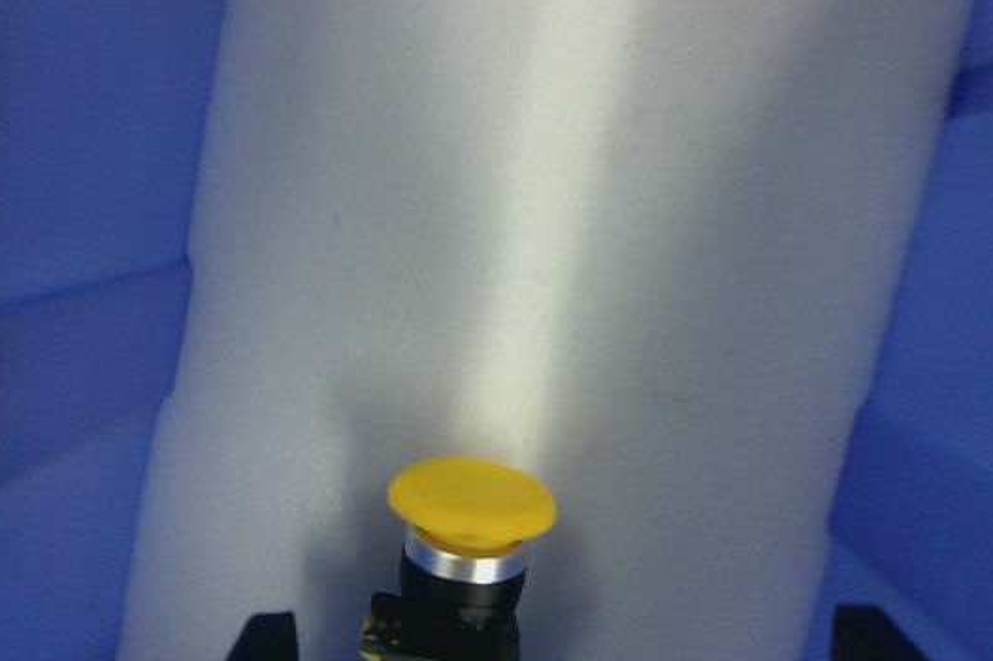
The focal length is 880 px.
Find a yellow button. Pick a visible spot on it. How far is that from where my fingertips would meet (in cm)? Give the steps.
Where the fingertips would meet: at (560, 629), depth ≈ 16.0 cm
Yellow button: at (477, 507), depth ≈ 19.9 cm
Forward = object depth − fingertip depth = 19.9 − 16.0 = 3.9 cm
Right of the fingertips ≈ -1.6 cm
Down from the fingertips ≈ -1.4 cm
Straight-line distance = √(forward² + right² + down²) = √(3.9² + (-1.6)² + (-1.4)²) = 4.4 cm
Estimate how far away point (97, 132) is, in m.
0.155
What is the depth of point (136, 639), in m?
0.223
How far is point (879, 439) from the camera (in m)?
0.211
